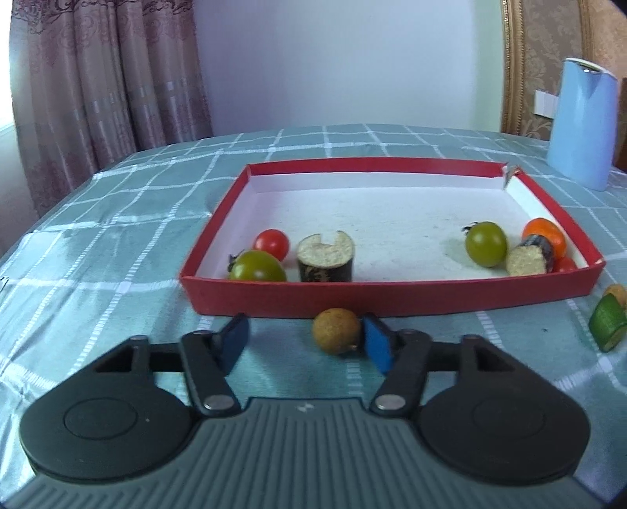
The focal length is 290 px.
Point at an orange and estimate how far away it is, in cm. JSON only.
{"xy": [546, 234], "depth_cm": 17.2}
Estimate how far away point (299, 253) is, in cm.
17.1
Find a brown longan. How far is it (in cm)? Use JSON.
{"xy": [336, 330], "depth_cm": 14.3}
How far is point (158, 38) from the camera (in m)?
0.814
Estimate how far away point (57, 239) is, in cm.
28.7
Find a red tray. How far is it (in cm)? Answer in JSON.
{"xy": [392, 298], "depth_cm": 15.4}
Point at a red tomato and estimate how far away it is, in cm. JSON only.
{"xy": [272, 244], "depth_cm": 20.5}
